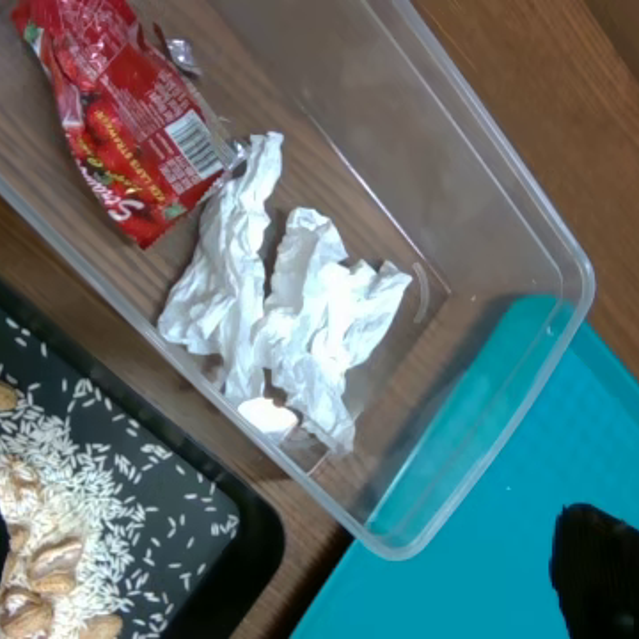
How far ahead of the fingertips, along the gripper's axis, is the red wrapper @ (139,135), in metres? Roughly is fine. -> 0.22 metres ahead.
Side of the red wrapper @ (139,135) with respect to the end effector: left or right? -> My answer: left.
